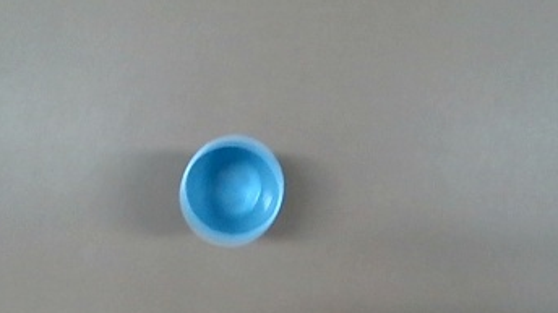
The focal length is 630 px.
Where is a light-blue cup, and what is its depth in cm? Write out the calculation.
Position in the image: (232, 185)
Edges: (231, 137), (231, 245)
Size in pixels = 245 − 137 = 108 px
Physical size ≈ 9.5 cm
Distance = focal length × physical size / size in pixels = 630 × 9.5 / 108 = 55.4 cm
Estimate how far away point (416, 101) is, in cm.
59.2
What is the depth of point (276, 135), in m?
0.591
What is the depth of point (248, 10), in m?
0.579
